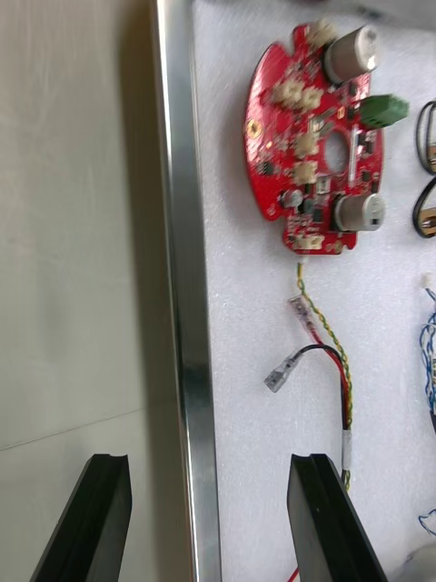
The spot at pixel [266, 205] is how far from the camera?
15.2 cm.
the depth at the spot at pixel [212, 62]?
14.5 cm.
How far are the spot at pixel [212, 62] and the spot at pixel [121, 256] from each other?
8.7 cm.
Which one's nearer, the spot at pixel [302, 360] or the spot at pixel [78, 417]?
The spot at pixel [78, 417].
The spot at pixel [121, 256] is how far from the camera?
14.0 cm.
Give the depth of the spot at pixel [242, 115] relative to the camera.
15.2 cm.
